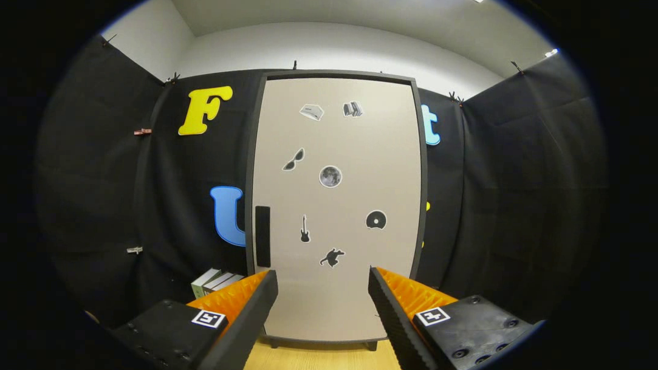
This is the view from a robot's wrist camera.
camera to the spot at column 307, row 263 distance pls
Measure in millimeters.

387 mm

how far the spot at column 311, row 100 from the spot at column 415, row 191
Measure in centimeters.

32.2 cm

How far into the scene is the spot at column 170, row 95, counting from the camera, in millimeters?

854 mm

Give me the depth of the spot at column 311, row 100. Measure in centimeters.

41.0 cm

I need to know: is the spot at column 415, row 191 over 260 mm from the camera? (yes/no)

yes

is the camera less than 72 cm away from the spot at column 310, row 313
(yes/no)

yes

